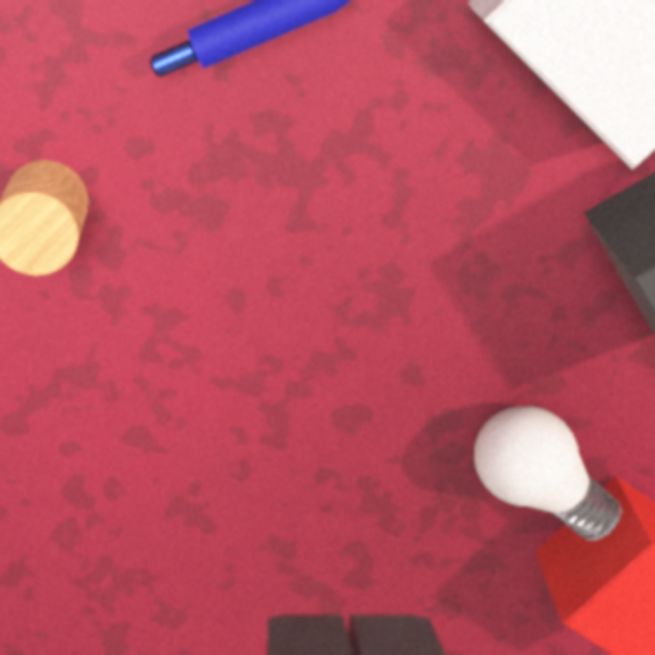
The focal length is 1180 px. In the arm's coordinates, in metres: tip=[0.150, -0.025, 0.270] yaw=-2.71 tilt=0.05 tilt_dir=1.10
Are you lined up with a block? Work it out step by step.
Block: pixel (612, 64)
Where the gripper would land: (264, 63)
Error right in the picture ~ 0.075 m
Error up in the picture ~ 0.005 m
Picture right, in the arm's axes = (cos(yaw), sin(yaw)) = (cos(-2.71), sin(-2.71)) = (-0.908, -0.418)
Picture up, in the arm's axes = (-sin(yaw), cos(yaw)) = (0.418, -0.908)
Move = error right * picture right + error up * picture up = 0.075 * (-0.908, -0.418) + 0.005 * (0.418, -0.908) = (-0.066, -0.036) m
Target = tip + move = (0.150, -0.025) + (-0.066, -0.036) = (0.084, -0.061) m
Length of the move = sqrt((-0.066)**2 + (-0.036)**2) = 0.075 m
Lined up (within 0.02 m)? 0.075 >= 0.02, so no
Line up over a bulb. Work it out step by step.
Bulb: pixel (543, 470)
Where the gripper would land: (264, 63)
Error right in the picture ~ 0.073 m
Error up in the picture ~ -0.097 m
Picture right, in the arm's axes = (cos(yaw), sin(yaw)) = (cos(-2.71), sin(-2.71)) = (-0.908, -0.418)
Picture up, in the arm's axes = (-sin(yaw), cos(yaw)) = (0.418, -0.908)
Move = error right * picture right + error up * picture up = 0.073 * (-0.908, -0.418) + (-0.097) * (0.418, -0.908) = (-0.107, 0.058) m
Target = tip + move = (0.150, -0.025) + (-0.107, 0.058) = (0.043, 0.033) m
Length of the move = sqrt((-0.107)**2 + 0.058**2) = 0.122 m
Already lined up (within 0.02 m)? 0.122 >= 0.02, so no
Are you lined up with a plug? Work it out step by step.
Plug: pixel (241, 31)
Where the gripper would land: (264, 63)
Error right in the picture ~ -0.006 m
Error up in the picture ~ 0.009 m
Picture right, in the arm's axes = (cos(yaw), sin(yaw)) = (cos(-2.71), sin(-2.71)) = (-0.908, -0.418)
Picture up, in the arm's axes = (-sin(yaw), cos(yaw)) = (0.418, -0.908)
Move = error right * picture right + error up * picture up = -0.006 * (-0.908, -0.418) + 0.009 * (0.418, -0.908) = (0.009, -0.006) m
Target = tip + move = (0.150, -0.025) + (0.009, -0.006) = (0.159, -0.031) m
Length of the move = sqrt(0.009**2 + (-0.006)**2) = 0.011 m
Lined up (within 0.02 m)? 0.011 < 0.02, so yes
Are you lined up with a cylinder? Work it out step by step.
Cylinder: pixel (39, 219)
Where the gripper would land: (264, 63)
Error right in the picture ~ -0.052 m
Error up in the picture ~ -0.031 m
Picture right, in the arm's axes = (cos(yaw), sin(yaw)) = (cos(-2.71), sin(-2.71)) = (-0.908, -0.418)
Picture up, in the arm's axes = (-sin(yaw), cos(yaw)) = (0.418, -0.908)
Move = error right * picture right + error up * picture up = -0.052 * (-0.908, -0.418) + (-0.031) * (0.418, -0.908) = (0.034, 0.050) m
Target = tip + move = (0.150, -0.025) + (0.034, 0.050) = (0.184, 0.025) m
Length of the move = sqrt(0.034**2 + 0.050**2) = 0.060 m
Lined up (within 0.02 m)? 0.060 >= 0.02, so no
